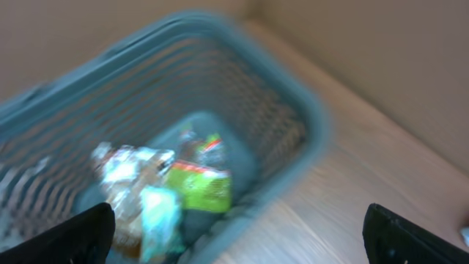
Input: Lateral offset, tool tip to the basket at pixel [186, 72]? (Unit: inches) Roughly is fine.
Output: I'd say 4 in left.
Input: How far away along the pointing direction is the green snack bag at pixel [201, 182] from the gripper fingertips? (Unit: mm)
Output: Estimated 331 mm.
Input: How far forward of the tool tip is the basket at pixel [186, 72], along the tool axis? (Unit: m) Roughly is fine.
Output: Estimated 0.37 m.
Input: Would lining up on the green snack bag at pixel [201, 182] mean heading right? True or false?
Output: false
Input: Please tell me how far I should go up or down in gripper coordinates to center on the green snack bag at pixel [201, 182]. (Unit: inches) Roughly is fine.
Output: It's 10 in down in the gripper's frame.
